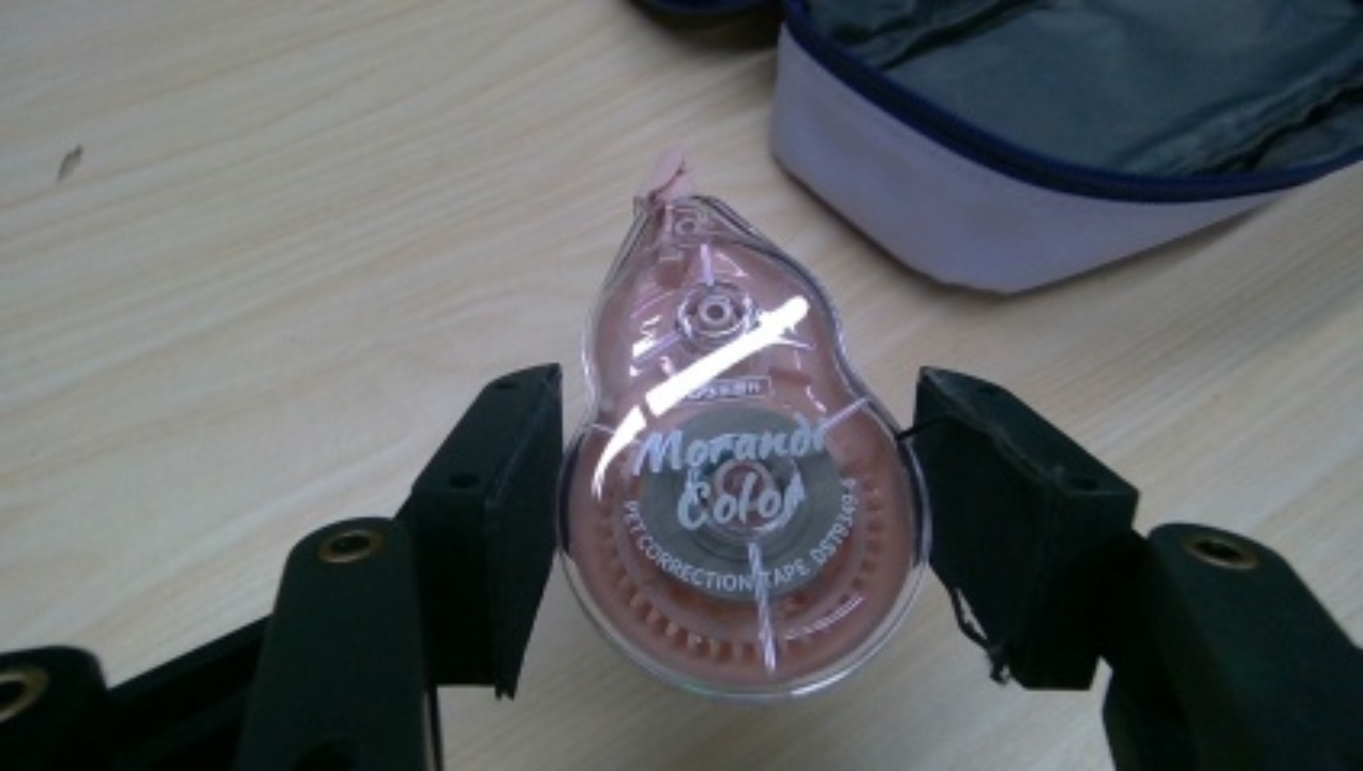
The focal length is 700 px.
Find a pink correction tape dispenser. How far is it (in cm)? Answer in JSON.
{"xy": [744, 518], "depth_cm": 7.5}
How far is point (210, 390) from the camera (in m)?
0.177
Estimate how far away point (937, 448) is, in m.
0.096
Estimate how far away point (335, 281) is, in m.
0.195
